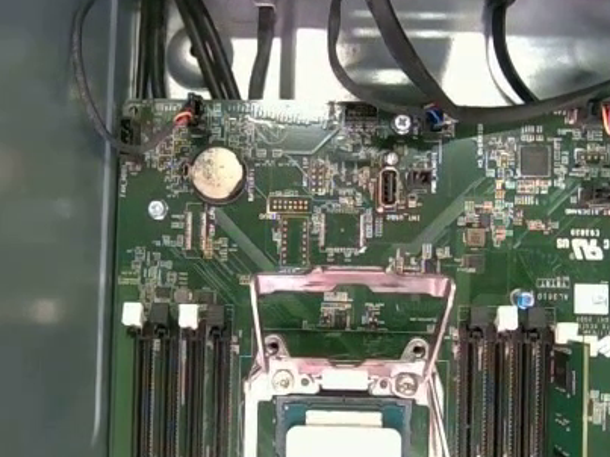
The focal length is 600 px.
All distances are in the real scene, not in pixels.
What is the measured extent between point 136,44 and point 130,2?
0.67 inches

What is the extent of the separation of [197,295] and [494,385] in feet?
0.388

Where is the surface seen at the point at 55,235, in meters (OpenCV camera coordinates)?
(-0.079, 0.002, 0.190)

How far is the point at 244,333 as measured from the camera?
0.755ft

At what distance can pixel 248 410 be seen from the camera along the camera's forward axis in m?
0.225

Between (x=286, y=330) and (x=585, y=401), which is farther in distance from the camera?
(x=286, y=330)

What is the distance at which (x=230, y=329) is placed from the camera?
229 millimetres

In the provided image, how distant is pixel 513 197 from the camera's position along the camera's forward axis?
0.759 ft

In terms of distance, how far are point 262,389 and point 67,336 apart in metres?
0.073

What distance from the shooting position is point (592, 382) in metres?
0.224

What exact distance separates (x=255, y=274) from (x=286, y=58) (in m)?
0.092

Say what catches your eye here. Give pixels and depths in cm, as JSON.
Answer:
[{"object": "green circuit board", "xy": [329, 212], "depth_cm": 23.4}]

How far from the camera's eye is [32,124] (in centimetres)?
17.6

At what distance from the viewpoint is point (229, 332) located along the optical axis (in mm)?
228

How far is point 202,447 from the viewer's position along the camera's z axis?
225 millimetres

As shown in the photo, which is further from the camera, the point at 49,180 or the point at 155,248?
the point at 155,248

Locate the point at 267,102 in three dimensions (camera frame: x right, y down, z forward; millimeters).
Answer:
(-15, -50, 239)

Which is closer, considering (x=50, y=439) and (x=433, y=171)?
(x=50, y=439)
